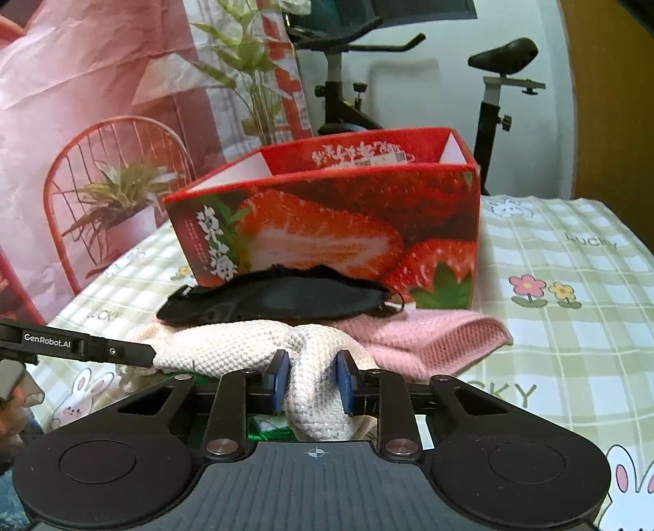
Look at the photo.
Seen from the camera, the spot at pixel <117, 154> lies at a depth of 564 millimetres.
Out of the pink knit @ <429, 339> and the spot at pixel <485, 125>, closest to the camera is the pink knit @ <429, 339>.
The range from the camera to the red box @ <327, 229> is 248 millimetres.
